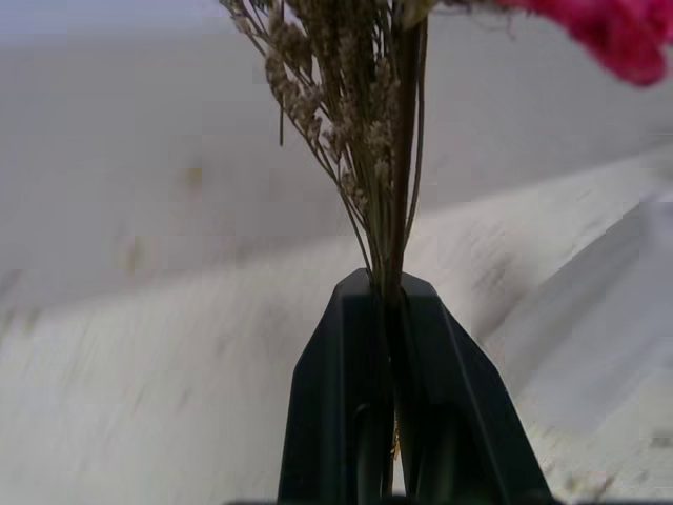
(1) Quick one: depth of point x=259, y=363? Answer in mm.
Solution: Approximately 256 millimeters
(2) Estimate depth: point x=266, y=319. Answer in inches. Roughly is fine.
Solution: Approximately 11 inches
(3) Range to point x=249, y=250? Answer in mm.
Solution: Approximately 312 millimeters
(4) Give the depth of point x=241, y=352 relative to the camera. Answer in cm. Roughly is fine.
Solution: Approximately 26 centimeters
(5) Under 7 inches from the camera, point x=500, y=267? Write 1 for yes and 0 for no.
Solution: 0
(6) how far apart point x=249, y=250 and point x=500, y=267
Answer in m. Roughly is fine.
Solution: Approximately 0.19 meters
